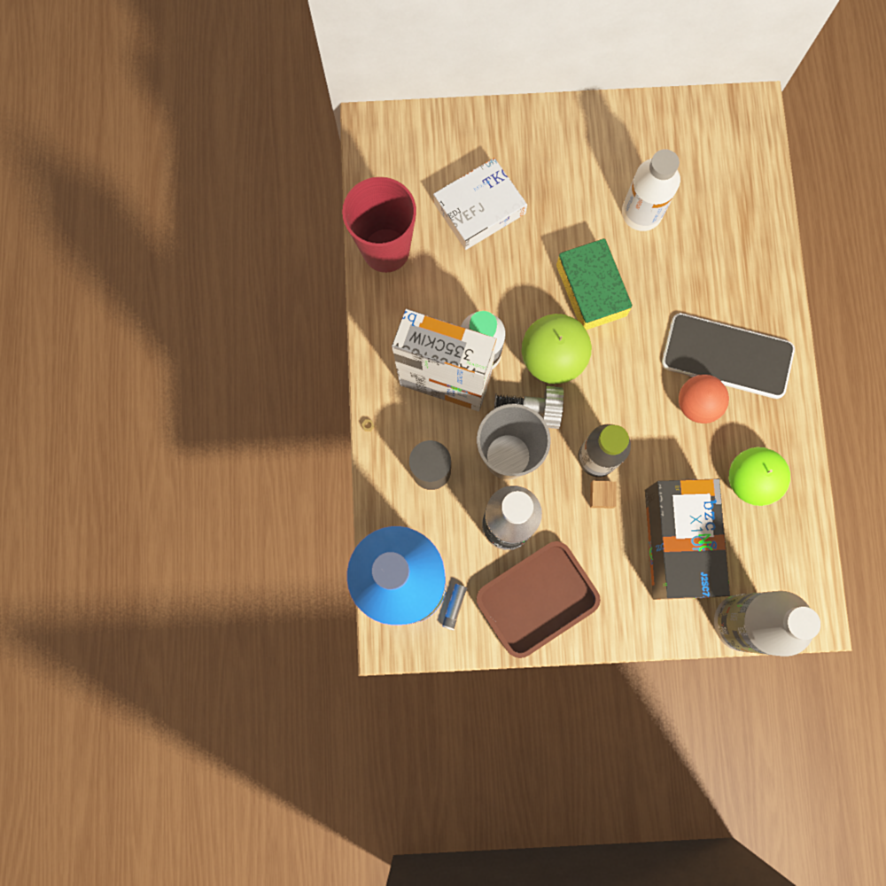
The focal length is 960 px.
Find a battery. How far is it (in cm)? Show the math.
Pixel: (454, 607)
Edge pixels: (447, 628), (461, 585)
Apparent size = sqrt((461 - 447)**2 + (628 - 585)**2) = 45 px
True size ~ 5.0 cm
Depth = focal length * true size / apparent size = 960 * 5.0 / 45 = 106.7 cm
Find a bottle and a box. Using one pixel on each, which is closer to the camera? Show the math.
Bottle: at (511, 517), depth ~ 91.7 cm
Box: at (479, 203), depth ~ 113.8 cm
Comparison: 91.7 < 113.8
Answer: bottle
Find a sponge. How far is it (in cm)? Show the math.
Pixel: (594, 283)
Edge pixels: (579, 246), (608, 322)
Apparent size = sqrt((608 - 579)**2 + (322 - 246)**2) = 81 px
True size ~ 9.6 cm
Depth = focal length * true size / apparent size = 960 * 9.6 / 81 = 113.8 cm
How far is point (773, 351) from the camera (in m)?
1.122
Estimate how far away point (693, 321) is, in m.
1.130
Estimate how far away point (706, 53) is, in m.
1.128
